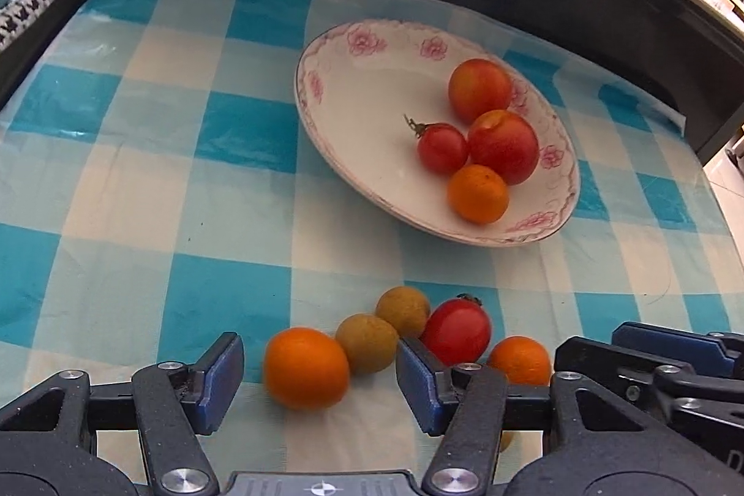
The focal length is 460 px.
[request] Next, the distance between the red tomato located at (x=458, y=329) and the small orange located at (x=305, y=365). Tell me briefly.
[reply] 0.072 m
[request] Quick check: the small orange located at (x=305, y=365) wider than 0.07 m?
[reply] no
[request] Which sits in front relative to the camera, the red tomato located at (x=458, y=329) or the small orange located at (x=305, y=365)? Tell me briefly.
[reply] The small orange, I think.
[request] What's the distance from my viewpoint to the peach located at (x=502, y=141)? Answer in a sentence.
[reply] The depth is 0.240 m.
